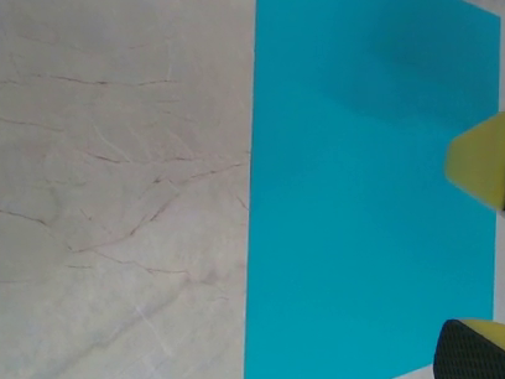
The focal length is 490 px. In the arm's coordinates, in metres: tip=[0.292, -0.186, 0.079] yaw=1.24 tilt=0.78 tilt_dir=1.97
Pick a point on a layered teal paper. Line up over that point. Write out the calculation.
Layered teal paper: at (376, 65)
Going straight down, the gripper lands at: (70, 289)
Gap right in the picture ≈ 0.146 m
Gap up in the picture ≈ 0.083 m
Picture right, in the arm's axes = (cos(yaw), sin(yaw)) = (cos(1.24), sin(1.24)) = (0.325, 0.946)
Picture up, in the arm's axes = (-sin(yaw), cos(yaw)) = (-0.946, 0.325)
Move = gap right × picture right + gap up × picture up = 0.146 × (0.325, 0.946) + 0.083 × (-0.946, 0.325) = (-0.031, 0.165) m
Target = tip + move = (0.292, -0.186) + (-0.031, 0.165) = (0.261, -0.021) m
Length of the move = √((-0.031)² + 0.165²) = 0.168 m
Lined up already (within 0.02 m)? 0.168 ≥ 0.02, so no
